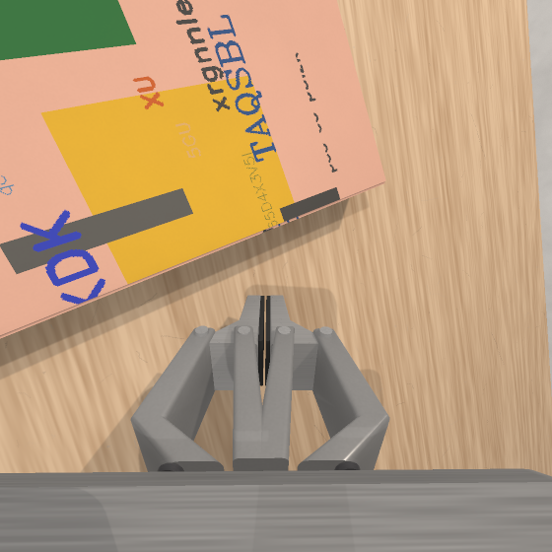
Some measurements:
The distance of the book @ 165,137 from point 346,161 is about 7.8 cm.
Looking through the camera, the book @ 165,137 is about 9.7 cm away.
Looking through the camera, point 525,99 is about 22.5 cm away.
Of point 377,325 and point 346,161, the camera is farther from point 377,325.
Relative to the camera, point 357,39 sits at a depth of 15.9 cm.
